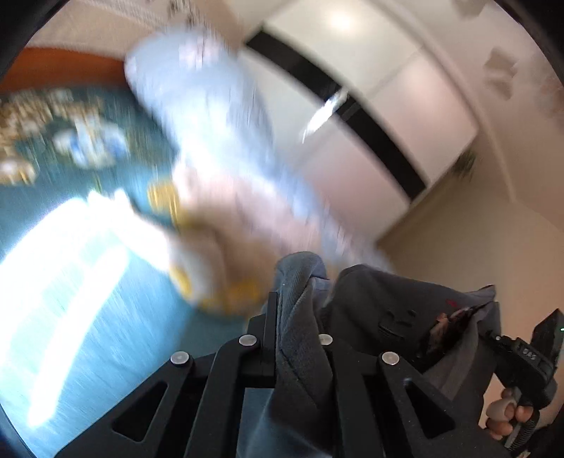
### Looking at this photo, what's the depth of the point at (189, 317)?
24.2 centimeters

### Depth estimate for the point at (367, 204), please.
181.0 centimeters

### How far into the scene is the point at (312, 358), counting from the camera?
7.3 centimeters

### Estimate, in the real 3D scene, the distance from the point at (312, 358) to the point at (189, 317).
21.2 centimeters

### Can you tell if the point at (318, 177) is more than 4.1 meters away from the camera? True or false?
false

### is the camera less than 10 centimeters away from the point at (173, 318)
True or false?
false

